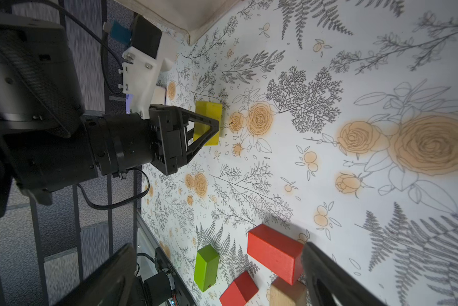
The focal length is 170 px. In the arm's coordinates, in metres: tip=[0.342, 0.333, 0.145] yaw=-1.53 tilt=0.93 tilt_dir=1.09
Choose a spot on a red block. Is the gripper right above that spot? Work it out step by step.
Red block: pixel (273, 249)
Where the gripper would land: (313, 201)
Error right in the picture ≈ -0.028 m
Error up in the picture ≈ -0.052 m
Picture right, in the arm's axes = (cos(yaw), sin(yaw)) = (cos(-1.53), sin(-1.53)) = (0.041, -0.999)
Picture up, in the arm's axes = (-sin(yaw), cos(yaw)) = (0.999, 0.041)
Move = error right × picture right + error up × picture up = -0.028 × (0.041, -0.999) + (-0.052) × (0.999, 0.041) = (-0.053, 0.026) m
Goal = tip + move = (0.342, 0.333) + (-0.053, 0.026) = (0.289, 0.359) m
Length of the move = √((-0.053)² + 0.026²) = 0.059 m
Lined up (within 0.02 m)? 0.059 ≥ 0.02, so no
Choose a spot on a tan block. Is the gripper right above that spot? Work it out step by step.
Tan block: pixel (287, 294)
Where the gripper would land: (313, 201)
Error right in the picture ≈ -0.014 m
Error up in the picture ≈ -0.094 m
Picture right, in the arm's axes = (cos(yaw), sin(yaw)) = (cos(-1.53), sin(-1.53)) = (0.041, -0.999)
Picture up, in the arm's axes = (-sin(yaw), cos(yaw)) = (0.999, 0.041)
Move = error right × picture right + error up × picture up = -0.014 × (0.041, -0.999) + (-0.094) × (0.999, 0.041) = (-0.094, 0.010) m
Goal = tip + move = (0.342, 0.333) + (-0.094, 0.010) = (0.248, 0.343) m
Length of the move = √((-0.094)² + 0.010²) = 0.095 m
Lined up (within 0.02 m)? 0.095 ≥ 0.02, so no
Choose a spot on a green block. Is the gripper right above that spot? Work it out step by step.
Green block: pixel (207, 256)
Where the gripper would land: (313, 201)
Error right in the picture ≈ -0.161 m
Error up in the picture ≈ -0.128 m
Picture right, in the arm's axes = (cos(yaw), sin(yaw)) = (cos(-1.53), sin(-1.53)) = (0.041, -0.999)
Picture up, in the arm's axes = (-sin(yaw), cos(yaw)) = (0.999, 0.041)
Move = error right × picture right + error up × picture up = -0.161 × (0.041, -0.999) + (-0.128) × (0.999, 0.041) = (-0.134, 0.156) m
Goal = tip + move = (0.342, 0.333) + (-0.134, 0.156) = (0.208, 0.489) m
Length of the move = √((-0.134)² + 0.156²) = 0.206 m
Lined up (within 0.02 m)? 0.206 ≥ 0.02, so no
